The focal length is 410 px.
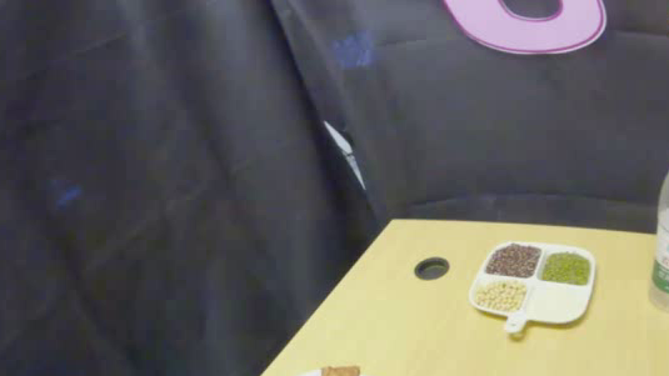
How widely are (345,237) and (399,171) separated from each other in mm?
194

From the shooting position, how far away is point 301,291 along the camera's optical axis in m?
0.796

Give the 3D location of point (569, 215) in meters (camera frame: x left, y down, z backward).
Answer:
(-0.429, 0.029, -0.672)

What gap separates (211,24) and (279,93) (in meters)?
0.207

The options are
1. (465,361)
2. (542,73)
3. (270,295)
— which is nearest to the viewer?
(465,361)

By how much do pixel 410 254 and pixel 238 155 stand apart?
1.201 ft

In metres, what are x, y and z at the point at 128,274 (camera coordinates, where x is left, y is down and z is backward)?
(0.335, 0.140, -0.593)

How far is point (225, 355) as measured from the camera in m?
0.685

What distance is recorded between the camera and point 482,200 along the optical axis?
761 mm

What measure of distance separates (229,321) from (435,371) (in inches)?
16.98

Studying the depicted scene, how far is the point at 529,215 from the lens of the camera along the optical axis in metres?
0.717

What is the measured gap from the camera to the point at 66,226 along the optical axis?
534 millimetres

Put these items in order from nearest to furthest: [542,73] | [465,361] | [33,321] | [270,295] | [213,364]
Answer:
[465,361] → [33,321] → [542,73] → [213,364] → [270,295]

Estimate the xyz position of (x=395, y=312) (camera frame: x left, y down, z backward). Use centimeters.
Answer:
(-8.5, 19.4, -53.2)

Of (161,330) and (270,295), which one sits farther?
(270,295)

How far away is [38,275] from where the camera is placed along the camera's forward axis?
489mm

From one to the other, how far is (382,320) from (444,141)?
40.5cm

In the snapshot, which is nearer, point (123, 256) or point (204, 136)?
point (123, 256)

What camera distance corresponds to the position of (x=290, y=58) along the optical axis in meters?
0.768

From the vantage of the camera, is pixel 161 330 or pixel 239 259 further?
pixel 239 259

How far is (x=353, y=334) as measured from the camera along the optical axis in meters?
0.513

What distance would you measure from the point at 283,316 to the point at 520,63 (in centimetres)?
69.9

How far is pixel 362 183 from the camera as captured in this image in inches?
33.25
